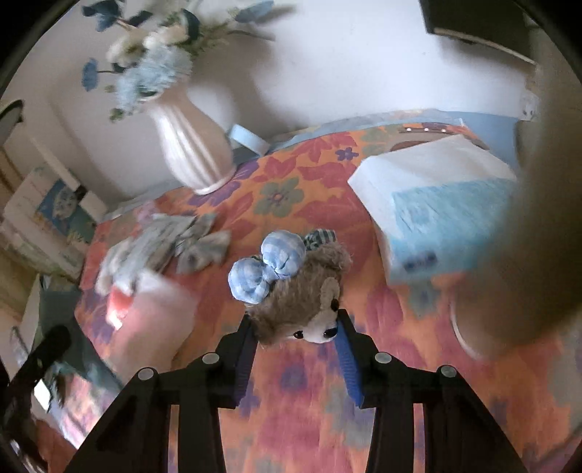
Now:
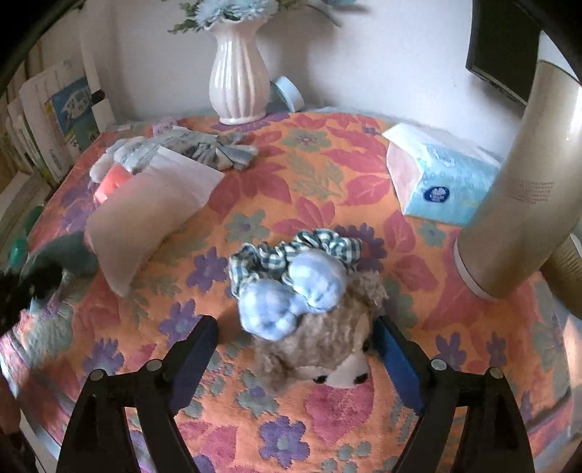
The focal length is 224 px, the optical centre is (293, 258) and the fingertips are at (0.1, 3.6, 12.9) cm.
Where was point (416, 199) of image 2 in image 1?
[396, 274]
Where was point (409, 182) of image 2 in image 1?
[387, 256]
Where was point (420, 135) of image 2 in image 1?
[391, 174]
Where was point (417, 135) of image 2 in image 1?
[387, 175]
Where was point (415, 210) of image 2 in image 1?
[400, 279]
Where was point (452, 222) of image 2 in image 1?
[450, 270]
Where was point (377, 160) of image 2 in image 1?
[357, 202]
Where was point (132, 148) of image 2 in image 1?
[122, 261]
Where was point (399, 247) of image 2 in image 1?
[382, 332]
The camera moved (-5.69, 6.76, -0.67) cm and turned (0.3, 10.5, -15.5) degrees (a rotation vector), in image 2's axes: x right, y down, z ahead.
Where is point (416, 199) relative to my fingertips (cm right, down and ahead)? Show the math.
Match in image 1: (396, 274)
Lens distortion: too large to triangulate
Depth ≈ 14.6 cm
Right of the camera ≈ 9.2 cm
Down from the camera ≈ -4.4 cm
From the fingertips = (right, down, depth) − fingertips = (9.2, -4.4, 14.6) − (0.1, 3.6, 12.9) = (9.1, -8.0, 1.7) cm
Between the fingers? no
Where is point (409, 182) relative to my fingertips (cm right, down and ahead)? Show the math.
Match in image 1: (387, 256)
Lens distortion: too large to triangulate
Depth ≈ 14.8 cm
Right of the camera ≈ 8.9 cm
Down from the camera ≈ -5.8 cm
From the fingertips = (right, down, depth) − fingertips = (8.9, -5.8, 14.8) − (0.1, 3.6, 12.9) = (8.8, -9.4, 1.9) cm
Between the fingers? no
